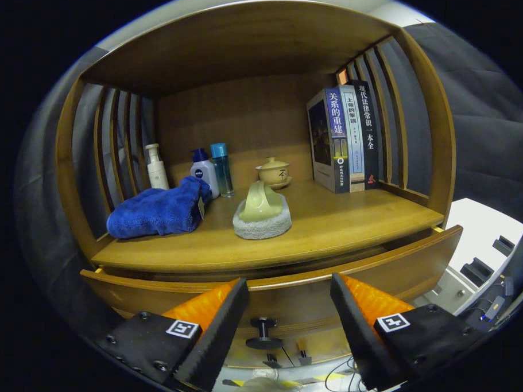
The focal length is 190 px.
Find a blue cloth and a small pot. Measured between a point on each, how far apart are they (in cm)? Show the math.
Blue cloth: pixel (158, 213), depth ≈ 22.9 cm
Small pot: pixel (273, 174), depth ≈ 43.2 cm
Difference across the image ≈ 18.4 cm
Depth difference = 43.2 - 22.9 = 20.3 cm
Straight-line distance = sqrt(difference across the image^2 + depth difference^2) = sqrt(18.4^2 + 20.3^2) = 27.4 cm
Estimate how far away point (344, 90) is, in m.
0.289
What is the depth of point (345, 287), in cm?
11.4
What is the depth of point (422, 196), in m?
0.250
